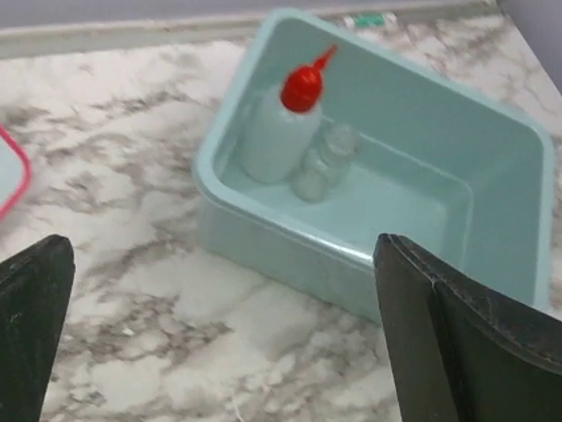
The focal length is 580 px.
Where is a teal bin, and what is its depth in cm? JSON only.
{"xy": [446, 185], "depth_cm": 62.2}
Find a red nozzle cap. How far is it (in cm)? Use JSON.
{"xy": [301, 92], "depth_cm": 48.3}
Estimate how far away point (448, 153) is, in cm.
59.3
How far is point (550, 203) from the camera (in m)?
0.50
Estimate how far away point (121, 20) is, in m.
0.65
